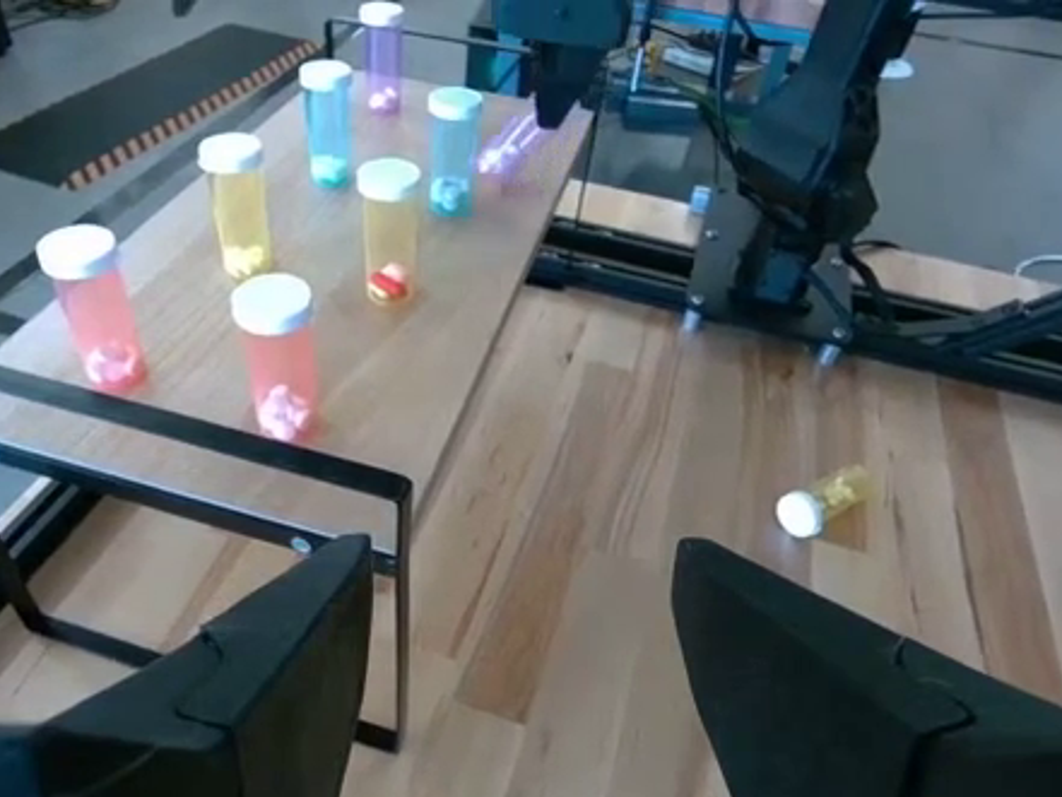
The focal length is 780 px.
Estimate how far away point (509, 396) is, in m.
0.55
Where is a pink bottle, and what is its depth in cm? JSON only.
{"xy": [273, 299], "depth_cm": 26.1}
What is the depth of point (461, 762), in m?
0.36
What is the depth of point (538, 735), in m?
0.37
